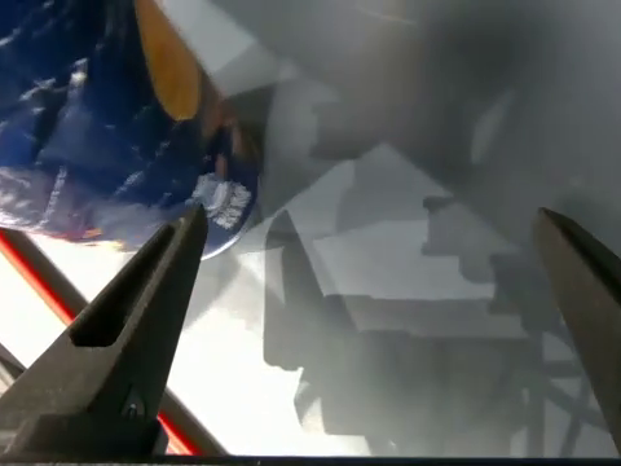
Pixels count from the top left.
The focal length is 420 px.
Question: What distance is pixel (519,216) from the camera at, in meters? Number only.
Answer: 0.170

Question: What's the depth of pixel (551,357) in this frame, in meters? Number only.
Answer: 0.157

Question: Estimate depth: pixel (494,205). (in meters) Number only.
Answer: 0.173

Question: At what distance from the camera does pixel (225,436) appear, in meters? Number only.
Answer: 0.169

